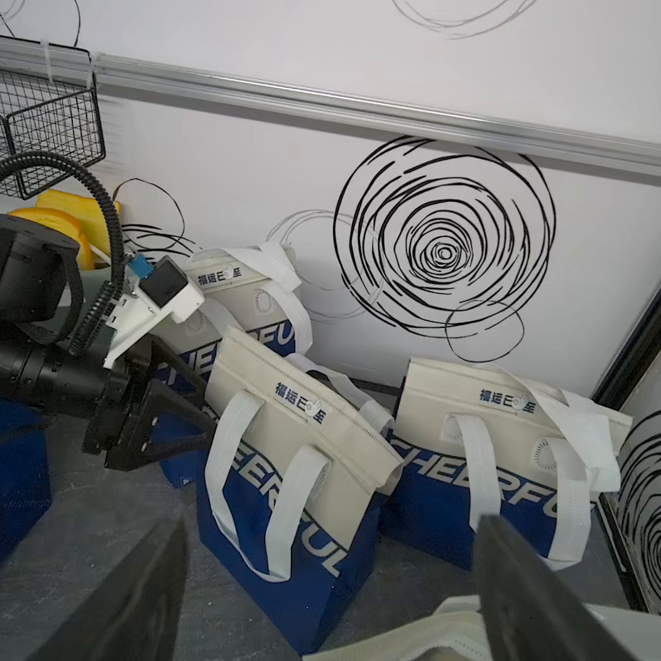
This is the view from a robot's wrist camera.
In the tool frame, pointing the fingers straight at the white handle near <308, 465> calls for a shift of 2 cm left and 17 cm down.
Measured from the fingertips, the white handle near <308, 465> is 24 cm away.
